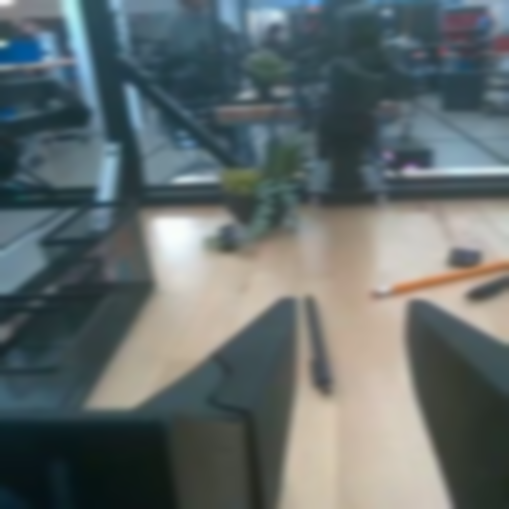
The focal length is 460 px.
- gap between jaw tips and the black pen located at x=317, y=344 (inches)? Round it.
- 11 inches
